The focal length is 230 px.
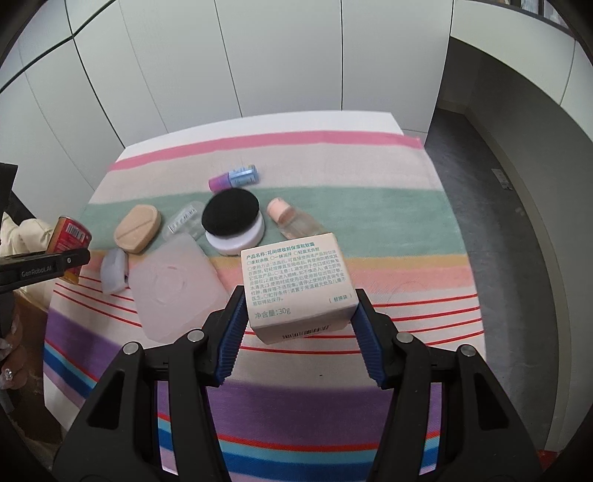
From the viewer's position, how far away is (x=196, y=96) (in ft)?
2.838

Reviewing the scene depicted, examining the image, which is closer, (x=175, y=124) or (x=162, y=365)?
(x=162, y=365)

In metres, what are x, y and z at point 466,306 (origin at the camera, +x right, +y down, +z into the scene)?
(0.152, 0.065, 0.158)

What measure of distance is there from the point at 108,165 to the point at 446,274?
162.8cm

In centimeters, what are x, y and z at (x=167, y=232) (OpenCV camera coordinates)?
(-14.0, -0.2, 21.9)

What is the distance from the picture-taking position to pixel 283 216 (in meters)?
0.204

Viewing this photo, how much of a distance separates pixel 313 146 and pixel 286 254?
0.706 ft

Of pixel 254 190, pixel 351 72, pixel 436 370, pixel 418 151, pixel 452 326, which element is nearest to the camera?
pixel 436 370

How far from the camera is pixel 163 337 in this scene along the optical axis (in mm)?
151

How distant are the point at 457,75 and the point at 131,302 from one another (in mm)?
1869

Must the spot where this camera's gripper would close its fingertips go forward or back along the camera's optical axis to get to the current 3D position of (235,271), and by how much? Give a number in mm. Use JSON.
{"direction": "forward", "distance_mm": 68}

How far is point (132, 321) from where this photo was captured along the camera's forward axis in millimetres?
173

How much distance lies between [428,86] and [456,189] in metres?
0.467

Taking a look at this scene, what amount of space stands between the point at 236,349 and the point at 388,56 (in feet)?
3.311

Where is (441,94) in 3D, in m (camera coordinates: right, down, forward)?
(1.002, -0.975, 1.141)

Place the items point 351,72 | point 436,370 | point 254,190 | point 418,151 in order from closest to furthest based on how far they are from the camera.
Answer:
point 436,370 < point 254,190 < point 418,151 < point 351,72

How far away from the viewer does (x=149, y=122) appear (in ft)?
3.203

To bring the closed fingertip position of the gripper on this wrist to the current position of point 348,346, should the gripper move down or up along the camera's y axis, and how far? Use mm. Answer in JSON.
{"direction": "down", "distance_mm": 49}

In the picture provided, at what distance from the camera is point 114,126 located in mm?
966

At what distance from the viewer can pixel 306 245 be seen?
0.116m

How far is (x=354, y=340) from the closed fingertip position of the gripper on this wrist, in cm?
6.8

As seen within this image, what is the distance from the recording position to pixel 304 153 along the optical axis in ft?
0.912

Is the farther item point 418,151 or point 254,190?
point 418,151

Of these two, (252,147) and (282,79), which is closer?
(252,147)

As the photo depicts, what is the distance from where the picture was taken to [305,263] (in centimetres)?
11.0

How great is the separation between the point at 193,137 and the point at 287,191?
0.224m

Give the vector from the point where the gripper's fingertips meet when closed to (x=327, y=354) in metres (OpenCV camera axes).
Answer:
(0.021, 0.054, 0.025)
